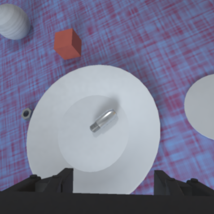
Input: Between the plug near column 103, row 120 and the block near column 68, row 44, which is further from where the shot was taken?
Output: the block
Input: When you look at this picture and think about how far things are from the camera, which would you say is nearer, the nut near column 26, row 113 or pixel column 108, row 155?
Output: pixel column 108, row 155
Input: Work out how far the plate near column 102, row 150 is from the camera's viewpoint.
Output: 264 millimetres
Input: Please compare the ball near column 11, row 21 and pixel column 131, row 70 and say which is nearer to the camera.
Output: pixel column 131, row 70
